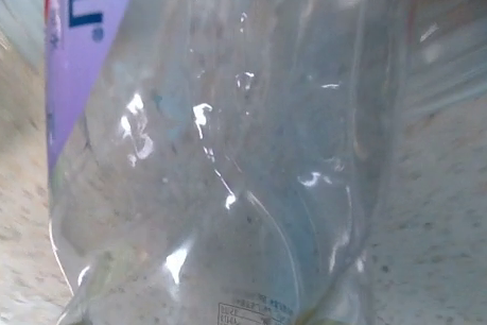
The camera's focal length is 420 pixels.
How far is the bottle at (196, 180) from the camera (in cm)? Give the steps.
Physical size ≈ 13.1 cm
Opposite edges: (50, 180), (383, 180)
Size in pixels = 383 - 50 = 333 px
Depth = focal length * physical size / size in pixels = 420 * 13.1 / 333 = 16.5 cm
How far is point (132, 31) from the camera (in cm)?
15.8
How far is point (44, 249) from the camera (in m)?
0.16
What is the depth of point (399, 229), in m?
0.17
